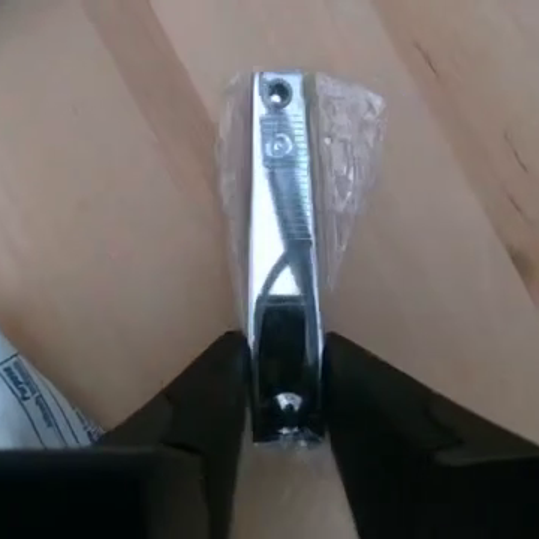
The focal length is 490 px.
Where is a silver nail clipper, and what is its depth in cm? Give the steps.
Location: (283, 309)
Edges: (284, 72), (284, 440)
Size in the image = 440 − 72 = 368 px
Real size ≈ 7.6 cm
Depth = focal length × real size ÷ size in the image = 490 × 7.6 ÷ 368 = 10.1 cm
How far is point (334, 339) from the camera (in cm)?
10.0
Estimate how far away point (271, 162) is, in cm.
10.0
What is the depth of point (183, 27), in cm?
11.4
